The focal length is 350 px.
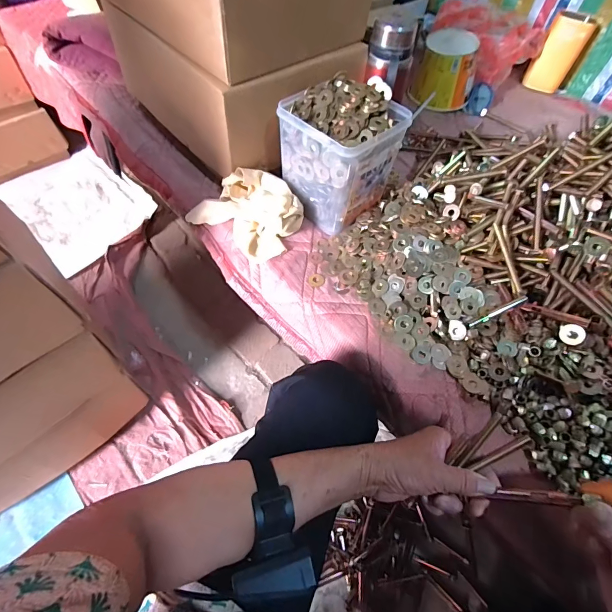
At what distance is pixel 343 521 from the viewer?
29.48 inches

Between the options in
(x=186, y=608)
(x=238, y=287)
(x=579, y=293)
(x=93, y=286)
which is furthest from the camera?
(x=93, y=286)

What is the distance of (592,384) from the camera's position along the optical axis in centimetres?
41.4

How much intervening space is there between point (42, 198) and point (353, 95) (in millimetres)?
1131

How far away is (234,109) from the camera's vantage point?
0.499 metres

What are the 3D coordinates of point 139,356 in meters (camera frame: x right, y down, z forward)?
(-0.434, 0.132, 0.917)

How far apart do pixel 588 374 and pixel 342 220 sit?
1.256ft

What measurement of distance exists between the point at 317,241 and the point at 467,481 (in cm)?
38.5

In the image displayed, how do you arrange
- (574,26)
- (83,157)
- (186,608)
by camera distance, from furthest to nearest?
1. (83,157)
2. (574,26)
3. (186,608)

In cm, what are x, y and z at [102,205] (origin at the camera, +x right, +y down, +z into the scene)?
(-67.0, -33.1, 116.1)

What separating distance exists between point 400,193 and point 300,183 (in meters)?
0.178

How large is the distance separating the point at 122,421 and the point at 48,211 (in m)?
0.772

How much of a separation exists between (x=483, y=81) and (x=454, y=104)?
0.099 meters

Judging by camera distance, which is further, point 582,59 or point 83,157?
point 83,157

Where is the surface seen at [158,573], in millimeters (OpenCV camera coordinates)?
(-119, 217, 285)

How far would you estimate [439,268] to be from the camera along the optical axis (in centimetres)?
50.4

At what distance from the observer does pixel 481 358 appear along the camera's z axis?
0.455 meters

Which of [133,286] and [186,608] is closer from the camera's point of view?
[186,608]

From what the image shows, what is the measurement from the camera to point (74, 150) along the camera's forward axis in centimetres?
123.7

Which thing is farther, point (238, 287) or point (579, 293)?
point (238, 287)

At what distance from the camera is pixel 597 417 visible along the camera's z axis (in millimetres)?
393

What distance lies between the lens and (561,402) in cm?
41.2

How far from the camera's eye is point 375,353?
47.0 centimetres
